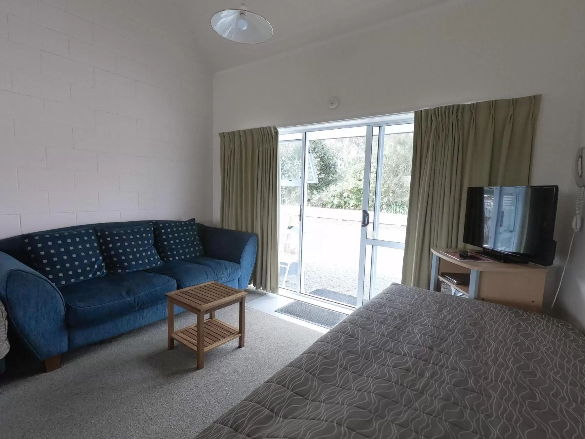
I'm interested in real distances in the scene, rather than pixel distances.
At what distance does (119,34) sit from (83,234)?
81.9 inches

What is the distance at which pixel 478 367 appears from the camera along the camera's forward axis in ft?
3.74

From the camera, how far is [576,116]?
198 centimetres

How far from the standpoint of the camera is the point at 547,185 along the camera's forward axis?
205cm

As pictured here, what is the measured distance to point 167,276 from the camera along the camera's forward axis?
106 inches

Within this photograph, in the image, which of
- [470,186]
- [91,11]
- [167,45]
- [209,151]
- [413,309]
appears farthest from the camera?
[209,151]

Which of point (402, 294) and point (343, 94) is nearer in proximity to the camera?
point (402, 294)

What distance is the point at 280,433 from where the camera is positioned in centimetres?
79

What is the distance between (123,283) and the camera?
2400 millimetres

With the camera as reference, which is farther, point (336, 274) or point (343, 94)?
point (336, 274)

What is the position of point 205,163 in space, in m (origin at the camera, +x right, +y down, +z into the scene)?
(-1.21, -0.78, 4.04)

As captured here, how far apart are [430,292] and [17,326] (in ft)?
8.69

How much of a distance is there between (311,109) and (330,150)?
1.70ft

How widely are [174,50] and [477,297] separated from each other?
4.02 meters

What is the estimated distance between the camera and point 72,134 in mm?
2725

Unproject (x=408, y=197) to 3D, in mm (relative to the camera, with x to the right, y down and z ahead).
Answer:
(1140, -221, 2859)

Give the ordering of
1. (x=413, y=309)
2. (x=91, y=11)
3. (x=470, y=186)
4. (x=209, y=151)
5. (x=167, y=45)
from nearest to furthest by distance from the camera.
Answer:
1. (x=413, y=309)
2. (x=470, y=186)
3. (x=91, y=11)
4. (x=167, y=45)
5. (x=209, y=151)

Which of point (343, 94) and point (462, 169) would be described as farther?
point (343, 94)

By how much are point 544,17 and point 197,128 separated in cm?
357

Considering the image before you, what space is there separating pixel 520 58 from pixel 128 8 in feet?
12.0

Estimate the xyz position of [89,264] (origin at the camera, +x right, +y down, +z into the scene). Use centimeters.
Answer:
(-175, 39, 251)

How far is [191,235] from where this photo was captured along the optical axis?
3516 millimetres

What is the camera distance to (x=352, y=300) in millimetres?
3389
